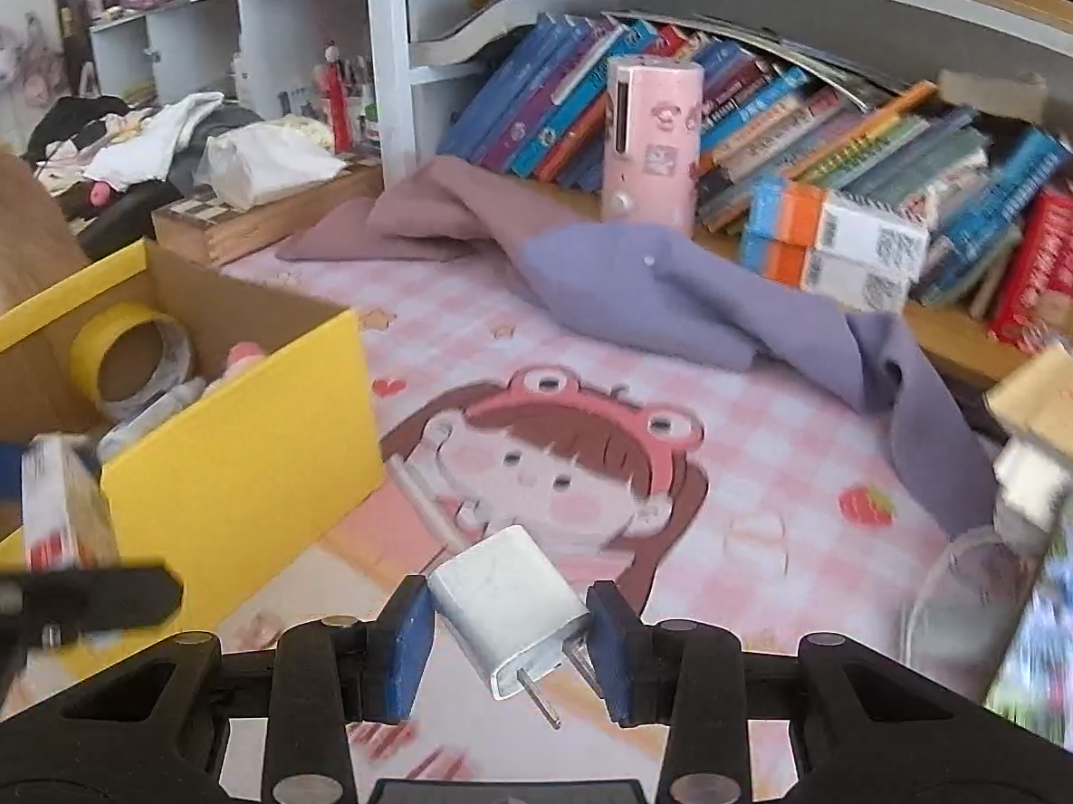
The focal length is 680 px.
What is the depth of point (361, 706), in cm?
9.4
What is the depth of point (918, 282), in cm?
49.1
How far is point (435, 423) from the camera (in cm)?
44.8
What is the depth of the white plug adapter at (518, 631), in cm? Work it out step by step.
True size ≈ 2.5 cm
Edge pixels: (471, 664), (576, 593)
Size in pixels = √((576 - 471)² + (664 - 593)²) = 127 px
Depth = focal length × true size / size in pixels = 680 × 2.5 / 127 = 13.4 cm
